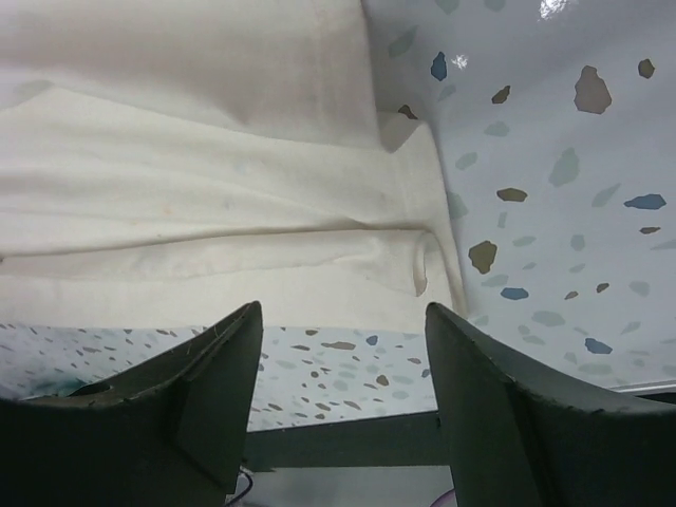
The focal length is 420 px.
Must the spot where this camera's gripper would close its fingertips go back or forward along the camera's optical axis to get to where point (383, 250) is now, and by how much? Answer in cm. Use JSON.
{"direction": "forward", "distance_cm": 9.5}

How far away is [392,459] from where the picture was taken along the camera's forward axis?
0.51 meters

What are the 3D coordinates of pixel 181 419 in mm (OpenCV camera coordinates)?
(-30, 29, 75)

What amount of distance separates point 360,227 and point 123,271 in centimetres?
22.1

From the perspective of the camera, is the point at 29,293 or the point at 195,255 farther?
the point at 29,293

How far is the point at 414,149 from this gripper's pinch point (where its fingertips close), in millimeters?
91

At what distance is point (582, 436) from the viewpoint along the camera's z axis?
0.166ft

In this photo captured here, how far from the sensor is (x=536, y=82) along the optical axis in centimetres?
16.2

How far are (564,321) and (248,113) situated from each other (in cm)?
22.3

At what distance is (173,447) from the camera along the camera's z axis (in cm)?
7.2

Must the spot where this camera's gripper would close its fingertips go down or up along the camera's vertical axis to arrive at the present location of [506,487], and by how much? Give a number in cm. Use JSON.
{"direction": "down", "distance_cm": 2.3}

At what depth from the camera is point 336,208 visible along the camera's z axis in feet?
0.78

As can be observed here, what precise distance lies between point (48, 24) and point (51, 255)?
0.23 m

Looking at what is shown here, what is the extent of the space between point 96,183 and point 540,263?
0.28m

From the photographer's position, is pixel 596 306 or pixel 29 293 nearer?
pixel 596 306

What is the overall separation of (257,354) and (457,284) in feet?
0.52

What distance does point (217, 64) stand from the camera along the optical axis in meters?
0.19

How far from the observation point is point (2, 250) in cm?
37.1

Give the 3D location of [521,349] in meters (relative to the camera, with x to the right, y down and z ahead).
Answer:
(0.123, 0.063, 0.292)

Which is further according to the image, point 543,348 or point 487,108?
point 543,348

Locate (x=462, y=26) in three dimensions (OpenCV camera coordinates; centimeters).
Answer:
(4.3, -8.7, 15.4)

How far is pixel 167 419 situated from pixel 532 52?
169 millimetres

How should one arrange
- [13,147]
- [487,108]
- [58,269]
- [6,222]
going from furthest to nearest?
[58,269] > [6,222] > [13,147] > [487,108]

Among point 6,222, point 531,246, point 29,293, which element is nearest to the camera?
point 531,246

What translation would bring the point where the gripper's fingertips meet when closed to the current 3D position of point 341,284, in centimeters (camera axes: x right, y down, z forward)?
(-0.2, -0.1, 13.7)

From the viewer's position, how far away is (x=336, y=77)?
0.592 feet

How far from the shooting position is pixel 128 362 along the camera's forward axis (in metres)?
0.51
